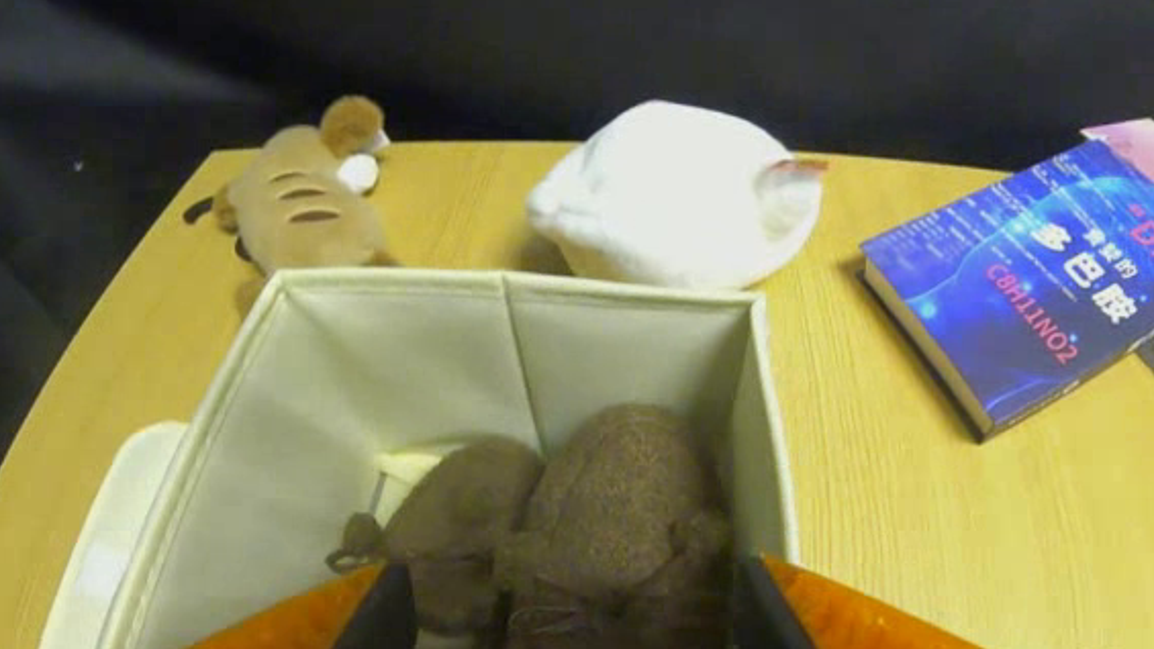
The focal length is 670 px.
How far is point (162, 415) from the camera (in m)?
0.387
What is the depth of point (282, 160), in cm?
48.1
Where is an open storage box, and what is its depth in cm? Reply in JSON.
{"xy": [325, 368], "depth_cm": 26.9}
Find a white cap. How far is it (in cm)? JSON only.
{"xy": [672, 194], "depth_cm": 36.5}
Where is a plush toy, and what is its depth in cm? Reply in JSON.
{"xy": [295, 194], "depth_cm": 45.5}
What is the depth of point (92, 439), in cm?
37.0
